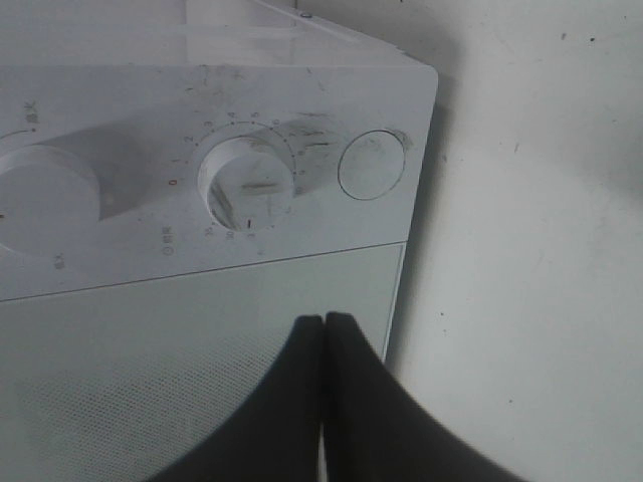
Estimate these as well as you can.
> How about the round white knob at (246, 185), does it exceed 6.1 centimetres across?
no
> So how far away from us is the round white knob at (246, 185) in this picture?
about 0.200 metres
